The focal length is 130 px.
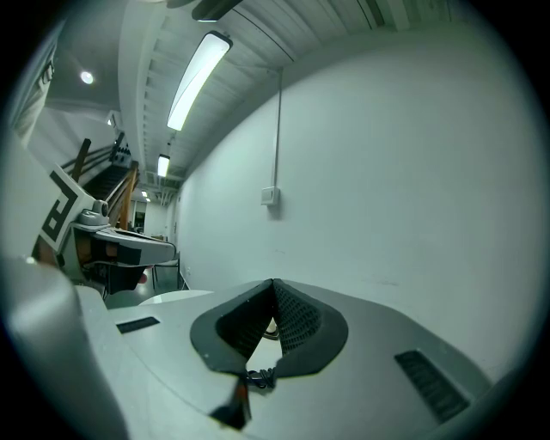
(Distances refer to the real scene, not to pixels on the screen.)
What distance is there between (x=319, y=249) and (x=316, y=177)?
282 mm

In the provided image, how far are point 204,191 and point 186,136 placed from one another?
1129 millimetres

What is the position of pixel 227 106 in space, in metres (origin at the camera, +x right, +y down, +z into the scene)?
(-0.542, -1.283, 1.168)

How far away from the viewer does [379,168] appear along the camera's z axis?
33.8 centimetres

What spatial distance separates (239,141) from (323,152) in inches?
31.54

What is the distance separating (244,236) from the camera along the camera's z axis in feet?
2.536

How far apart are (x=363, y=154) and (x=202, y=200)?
1.591m

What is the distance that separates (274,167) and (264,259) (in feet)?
1.586

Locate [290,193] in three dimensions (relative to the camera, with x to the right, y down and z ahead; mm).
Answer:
(70, -108, 577)

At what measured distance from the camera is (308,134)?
53.3 centimetres

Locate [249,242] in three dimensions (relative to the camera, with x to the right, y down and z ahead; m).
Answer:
(-0.144, 0.145, 0.735)

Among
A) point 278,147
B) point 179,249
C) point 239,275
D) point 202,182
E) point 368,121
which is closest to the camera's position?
point 368,121

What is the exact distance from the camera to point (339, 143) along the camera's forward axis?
0.434 metres

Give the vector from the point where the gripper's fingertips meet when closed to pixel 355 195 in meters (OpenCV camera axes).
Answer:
(0.277, -0.127, 0.283)

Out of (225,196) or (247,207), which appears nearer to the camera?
(247,207)

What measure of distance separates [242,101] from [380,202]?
1612 mm

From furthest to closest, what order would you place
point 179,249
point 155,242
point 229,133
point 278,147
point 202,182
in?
point 179,249 → point 202,182 → point 229,133 → point 278,147 → point 155,242

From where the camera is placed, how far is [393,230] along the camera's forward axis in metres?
0.302

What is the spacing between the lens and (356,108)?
1.258 feet

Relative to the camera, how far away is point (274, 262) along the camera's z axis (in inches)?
23.33

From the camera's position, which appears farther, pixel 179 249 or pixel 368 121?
pixel 179 249

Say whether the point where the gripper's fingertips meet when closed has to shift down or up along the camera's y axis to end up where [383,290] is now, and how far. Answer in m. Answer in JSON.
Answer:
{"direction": "down", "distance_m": 0.169}

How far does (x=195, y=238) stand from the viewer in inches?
59.58

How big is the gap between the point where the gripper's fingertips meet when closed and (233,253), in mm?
810

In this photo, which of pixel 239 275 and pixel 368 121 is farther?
pixel 239 275

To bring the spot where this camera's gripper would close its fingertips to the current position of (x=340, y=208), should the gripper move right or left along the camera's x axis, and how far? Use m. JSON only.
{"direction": "right", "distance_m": 0.237}

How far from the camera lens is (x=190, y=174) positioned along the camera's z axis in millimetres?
2285
